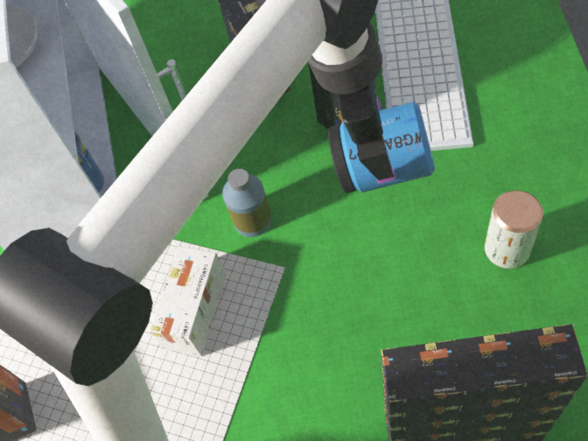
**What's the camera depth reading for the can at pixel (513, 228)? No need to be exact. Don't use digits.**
one hundred four centimetres

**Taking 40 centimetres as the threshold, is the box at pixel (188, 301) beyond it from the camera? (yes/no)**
yes

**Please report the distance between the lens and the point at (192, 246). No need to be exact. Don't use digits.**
one hundred twenty-two centimetres

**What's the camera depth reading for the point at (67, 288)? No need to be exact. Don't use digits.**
forty-eight centimetres

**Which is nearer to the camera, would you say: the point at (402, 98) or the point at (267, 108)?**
the point at (267, 108)

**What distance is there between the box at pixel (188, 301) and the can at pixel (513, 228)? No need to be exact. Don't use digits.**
forty-five centimetres

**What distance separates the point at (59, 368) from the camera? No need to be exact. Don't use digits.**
forty-nine centimetres

